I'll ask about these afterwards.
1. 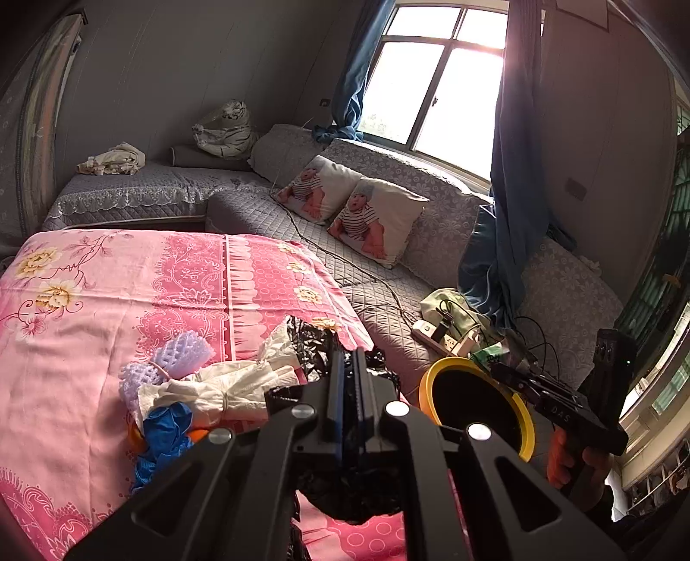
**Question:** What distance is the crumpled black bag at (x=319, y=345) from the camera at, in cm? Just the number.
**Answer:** 15.5

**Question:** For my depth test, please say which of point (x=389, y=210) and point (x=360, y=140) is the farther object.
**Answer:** point (x=360, y=140)

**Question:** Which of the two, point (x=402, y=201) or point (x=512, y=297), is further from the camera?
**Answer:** point (x=402, y=201)

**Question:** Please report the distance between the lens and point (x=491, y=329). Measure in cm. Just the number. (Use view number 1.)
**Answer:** 78.5

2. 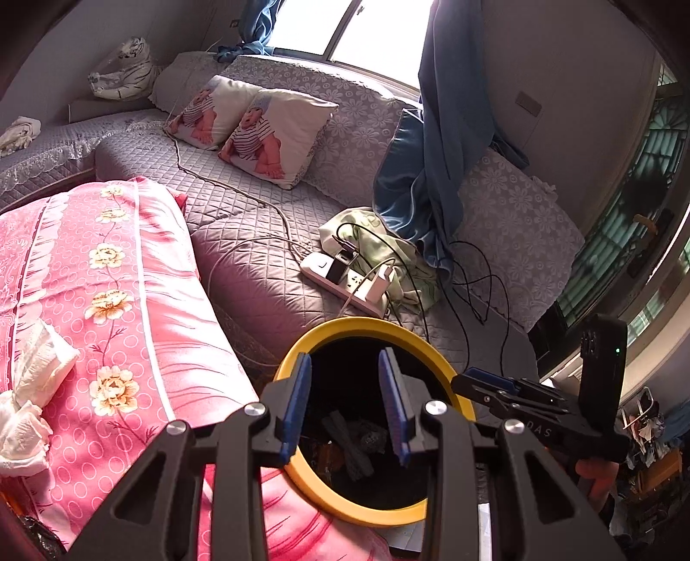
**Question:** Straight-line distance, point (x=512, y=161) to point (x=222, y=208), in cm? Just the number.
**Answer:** 104.0

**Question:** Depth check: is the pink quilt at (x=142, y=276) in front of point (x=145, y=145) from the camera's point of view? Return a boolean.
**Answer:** True

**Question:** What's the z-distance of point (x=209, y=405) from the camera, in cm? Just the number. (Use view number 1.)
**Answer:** 19.6

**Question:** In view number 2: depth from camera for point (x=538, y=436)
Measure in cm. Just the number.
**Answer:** 12.4

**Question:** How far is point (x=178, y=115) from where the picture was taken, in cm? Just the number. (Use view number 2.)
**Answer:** 86.9

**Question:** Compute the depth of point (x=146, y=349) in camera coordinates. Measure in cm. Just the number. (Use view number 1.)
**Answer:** 25.6

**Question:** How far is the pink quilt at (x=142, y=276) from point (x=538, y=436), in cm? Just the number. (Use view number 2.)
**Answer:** 39.2

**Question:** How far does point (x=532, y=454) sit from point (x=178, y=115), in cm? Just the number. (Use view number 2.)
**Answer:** 149.0

